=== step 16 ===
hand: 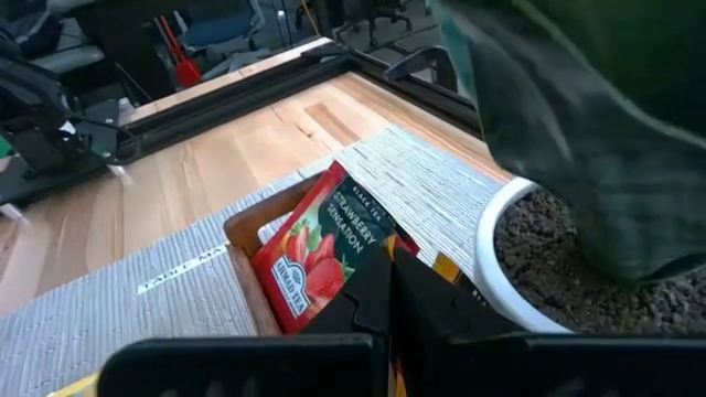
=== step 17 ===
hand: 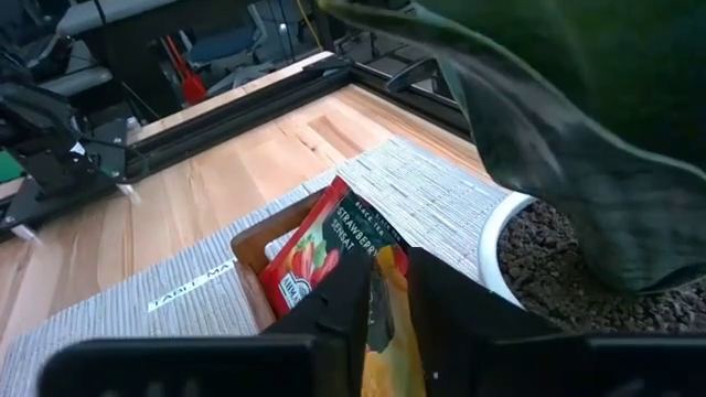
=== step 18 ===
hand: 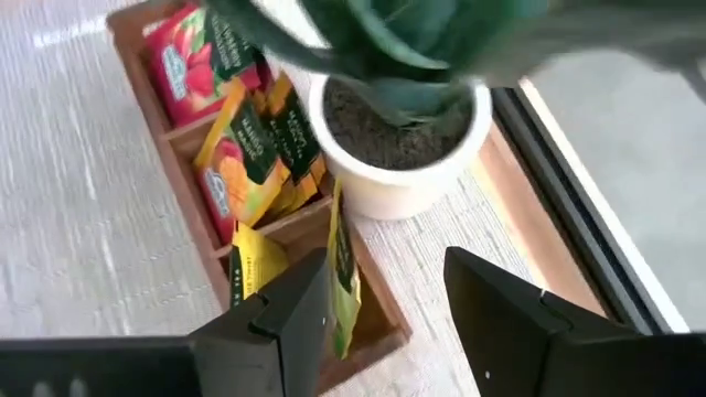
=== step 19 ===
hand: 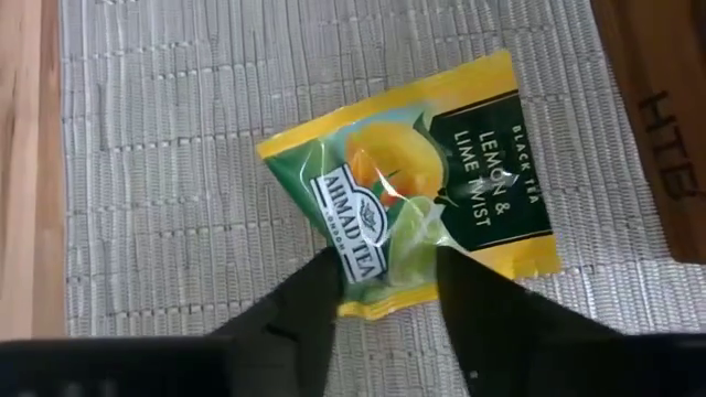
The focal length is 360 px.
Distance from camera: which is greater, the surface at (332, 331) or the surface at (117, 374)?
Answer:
surface at (332, 331)
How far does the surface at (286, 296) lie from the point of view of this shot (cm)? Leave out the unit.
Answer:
7.2
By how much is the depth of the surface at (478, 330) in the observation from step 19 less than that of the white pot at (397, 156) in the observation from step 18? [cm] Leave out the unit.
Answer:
10.1
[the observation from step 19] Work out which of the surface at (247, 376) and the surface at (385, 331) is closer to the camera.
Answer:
surface at (247, 376)
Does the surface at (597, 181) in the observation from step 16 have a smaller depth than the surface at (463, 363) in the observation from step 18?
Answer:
Yes.
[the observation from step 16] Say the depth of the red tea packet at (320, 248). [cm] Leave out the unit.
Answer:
17.3
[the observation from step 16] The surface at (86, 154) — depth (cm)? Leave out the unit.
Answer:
39.4
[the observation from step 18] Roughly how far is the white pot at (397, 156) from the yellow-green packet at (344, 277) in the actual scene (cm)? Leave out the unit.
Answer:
6.6
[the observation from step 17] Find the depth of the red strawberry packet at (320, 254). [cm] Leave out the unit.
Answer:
17.9
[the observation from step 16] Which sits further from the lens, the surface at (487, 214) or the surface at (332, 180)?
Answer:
surface at (332, 180)
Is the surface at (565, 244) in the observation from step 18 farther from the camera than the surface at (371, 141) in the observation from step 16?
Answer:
No.
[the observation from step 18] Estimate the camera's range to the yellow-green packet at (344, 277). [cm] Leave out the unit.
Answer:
14.9
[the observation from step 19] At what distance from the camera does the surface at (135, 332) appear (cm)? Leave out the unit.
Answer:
12.6
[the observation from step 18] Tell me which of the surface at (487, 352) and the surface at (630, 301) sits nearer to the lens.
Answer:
surface at (487, 352)
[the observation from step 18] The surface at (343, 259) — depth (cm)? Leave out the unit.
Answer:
15.1
